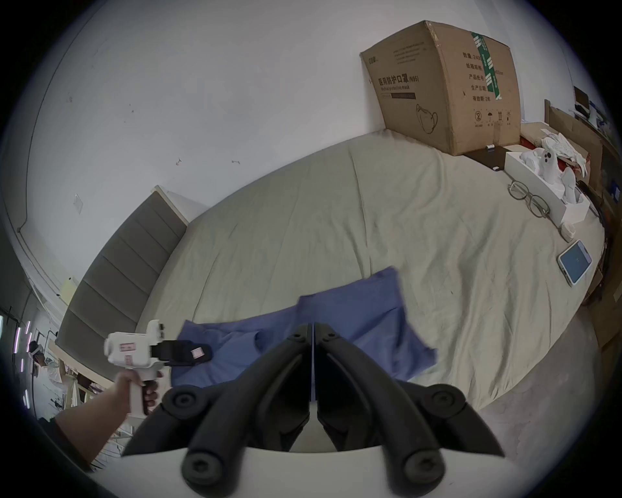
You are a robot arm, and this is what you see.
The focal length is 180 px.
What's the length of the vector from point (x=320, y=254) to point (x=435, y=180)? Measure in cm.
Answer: roughly 38.6 centimetres
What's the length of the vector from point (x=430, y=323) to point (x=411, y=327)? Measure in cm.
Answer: roughly 2.9 centimetres
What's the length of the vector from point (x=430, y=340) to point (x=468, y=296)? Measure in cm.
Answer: roughly 9.5 centimetres
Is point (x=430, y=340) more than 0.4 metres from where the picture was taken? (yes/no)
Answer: no
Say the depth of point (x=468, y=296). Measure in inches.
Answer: I'd estimate 8.3 inches.
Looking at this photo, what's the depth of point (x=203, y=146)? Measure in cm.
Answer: I'd say 86.2 centimetres.
